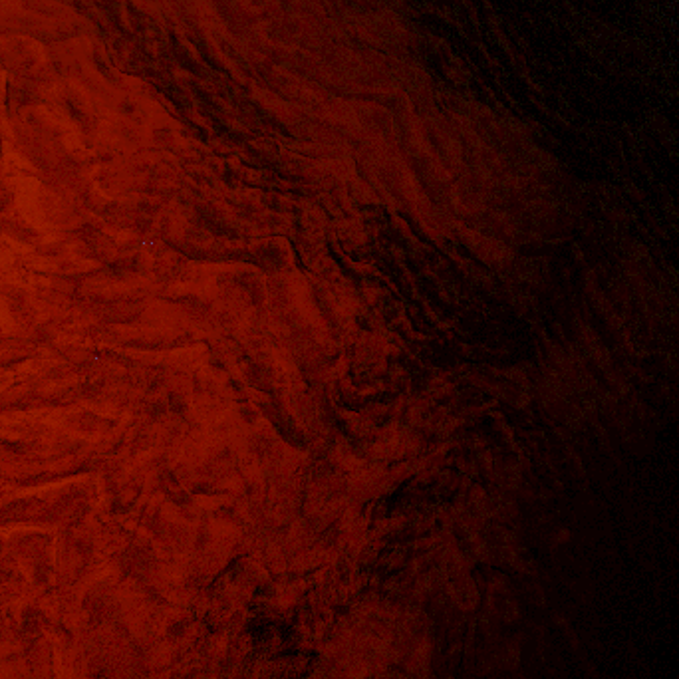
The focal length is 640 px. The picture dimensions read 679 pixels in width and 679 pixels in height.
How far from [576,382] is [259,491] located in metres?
1.97

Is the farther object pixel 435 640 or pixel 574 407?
pixel 574 407

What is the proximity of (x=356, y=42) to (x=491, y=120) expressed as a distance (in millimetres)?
984

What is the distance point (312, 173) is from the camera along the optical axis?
330 centimetres

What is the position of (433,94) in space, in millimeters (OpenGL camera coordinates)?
(588, 1514, -3946)

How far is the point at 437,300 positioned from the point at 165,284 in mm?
1419

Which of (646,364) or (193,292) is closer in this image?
(193,292)

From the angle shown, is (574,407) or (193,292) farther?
(574,407)

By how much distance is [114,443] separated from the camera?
2411 mm

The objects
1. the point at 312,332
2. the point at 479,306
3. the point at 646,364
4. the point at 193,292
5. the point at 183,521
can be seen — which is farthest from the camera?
the point at 646,364

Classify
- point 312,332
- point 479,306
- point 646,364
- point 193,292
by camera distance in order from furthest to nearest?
point 646,364, point 479,306, point 312,332, point 193,292

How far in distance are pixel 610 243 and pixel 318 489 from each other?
106 inches

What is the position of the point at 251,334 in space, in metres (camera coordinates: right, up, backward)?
(-0.39, 0.02, -2.82)

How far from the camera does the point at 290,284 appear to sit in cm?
299

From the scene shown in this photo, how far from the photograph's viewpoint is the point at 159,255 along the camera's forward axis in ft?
8.99

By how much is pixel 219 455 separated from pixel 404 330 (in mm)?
1146

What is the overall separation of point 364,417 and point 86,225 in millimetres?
1472

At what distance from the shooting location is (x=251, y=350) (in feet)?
9.20

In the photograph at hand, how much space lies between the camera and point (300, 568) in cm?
254

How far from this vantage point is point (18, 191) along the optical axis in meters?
2.58

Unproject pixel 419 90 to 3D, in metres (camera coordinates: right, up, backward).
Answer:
(0.50, 1.52, -3.89)

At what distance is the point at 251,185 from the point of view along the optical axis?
3100 mm

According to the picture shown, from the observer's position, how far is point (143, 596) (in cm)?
226
